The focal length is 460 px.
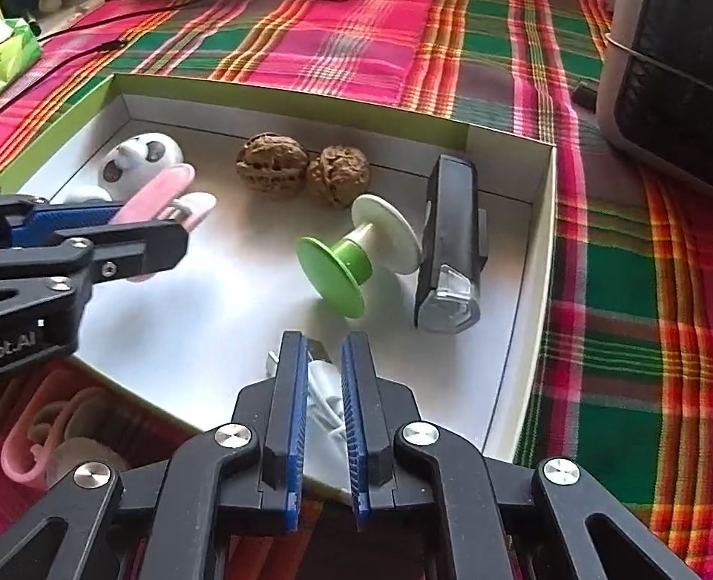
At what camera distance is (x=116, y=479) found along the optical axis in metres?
0.065

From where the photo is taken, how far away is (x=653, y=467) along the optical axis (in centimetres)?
13.1

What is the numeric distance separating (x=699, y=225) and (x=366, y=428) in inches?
8.38

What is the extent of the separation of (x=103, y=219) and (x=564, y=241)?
0.619ft

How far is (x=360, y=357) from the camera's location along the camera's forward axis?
10.8 centimetres

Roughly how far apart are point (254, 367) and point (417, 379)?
0.057 metres

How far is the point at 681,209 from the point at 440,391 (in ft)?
0.541

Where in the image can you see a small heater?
(708,59)

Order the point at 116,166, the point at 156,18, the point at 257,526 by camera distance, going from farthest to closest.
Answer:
1. the point at 156,18
2. the point at 116,166
3. the point at 257,526

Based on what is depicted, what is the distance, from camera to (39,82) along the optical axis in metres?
0.287

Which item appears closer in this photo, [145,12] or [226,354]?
[226,354]

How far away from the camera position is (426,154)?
0.193m

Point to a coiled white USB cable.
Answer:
[322, 390]

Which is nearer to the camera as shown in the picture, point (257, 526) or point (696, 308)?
point (257, 526)

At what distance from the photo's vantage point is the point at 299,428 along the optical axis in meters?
0.085

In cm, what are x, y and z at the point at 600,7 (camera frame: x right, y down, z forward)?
(25.3, -26.8, 34.4)

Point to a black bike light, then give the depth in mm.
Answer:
[444, 246], 150 mm

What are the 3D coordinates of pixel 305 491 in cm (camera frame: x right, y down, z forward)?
(-1.5, 6.4, 13.5)

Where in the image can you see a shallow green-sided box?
(537, 252)

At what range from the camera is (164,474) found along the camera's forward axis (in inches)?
2.86

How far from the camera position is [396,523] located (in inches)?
2.80
